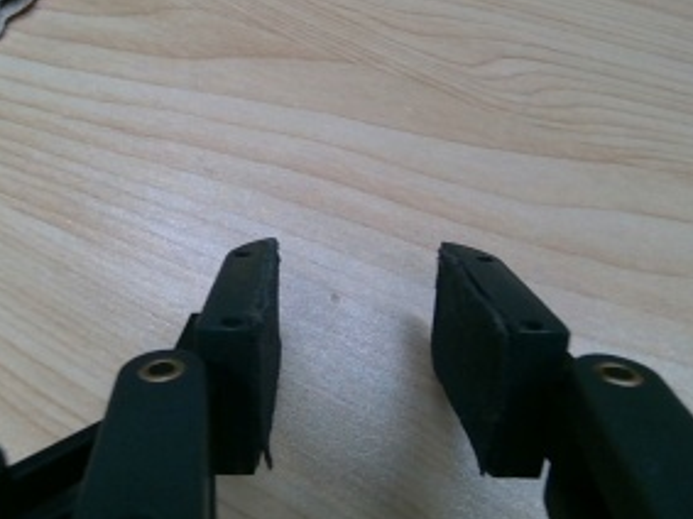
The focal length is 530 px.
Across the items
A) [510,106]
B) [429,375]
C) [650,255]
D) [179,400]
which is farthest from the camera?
[510,106]

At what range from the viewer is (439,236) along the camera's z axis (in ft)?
0.415

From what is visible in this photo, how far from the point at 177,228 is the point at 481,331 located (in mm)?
76

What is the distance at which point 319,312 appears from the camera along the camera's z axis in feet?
0.372

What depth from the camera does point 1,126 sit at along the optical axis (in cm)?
13.4

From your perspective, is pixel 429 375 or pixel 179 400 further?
pixel 429 375

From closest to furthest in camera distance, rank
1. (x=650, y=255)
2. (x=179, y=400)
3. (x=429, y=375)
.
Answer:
(x=179, y=400) → (x=429, y=375) → (x=650, y=255)

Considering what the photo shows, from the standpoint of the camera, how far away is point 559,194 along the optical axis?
136 millimetres

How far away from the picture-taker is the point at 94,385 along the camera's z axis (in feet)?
0.332

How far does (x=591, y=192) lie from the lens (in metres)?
0.137

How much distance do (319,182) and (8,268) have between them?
0.074m

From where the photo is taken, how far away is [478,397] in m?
0.077

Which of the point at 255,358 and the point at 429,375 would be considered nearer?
the point at 255,358

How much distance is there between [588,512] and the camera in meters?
0.062

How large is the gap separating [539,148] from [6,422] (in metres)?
0.139

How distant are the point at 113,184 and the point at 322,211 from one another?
0.051 meters

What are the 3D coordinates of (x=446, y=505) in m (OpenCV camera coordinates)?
(0.018, 0.044, 0.096)

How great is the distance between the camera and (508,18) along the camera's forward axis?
0.570ft

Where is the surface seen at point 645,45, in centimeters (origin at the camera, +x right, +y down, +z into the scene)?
(9.3, -6.7, 17.1)

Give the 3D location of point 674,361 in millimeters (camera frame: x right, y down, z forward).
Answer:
(68, 21, 115)

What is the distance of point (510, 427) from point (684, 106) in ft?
0.428

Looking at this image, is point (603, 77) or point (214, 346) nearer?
point (214, 346)

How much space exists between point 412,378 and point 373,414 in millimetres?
11
